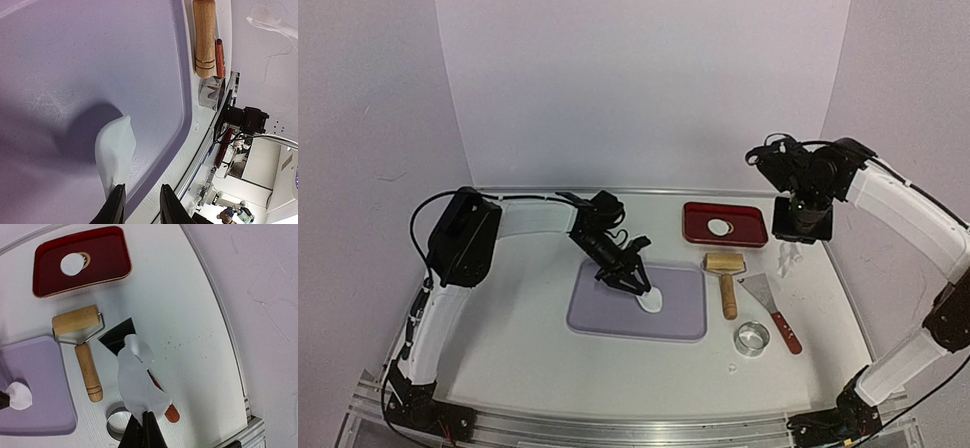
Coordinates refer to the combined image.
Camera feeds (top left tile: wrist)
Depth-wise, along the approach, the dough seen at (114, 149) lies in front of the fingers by 3 cm.
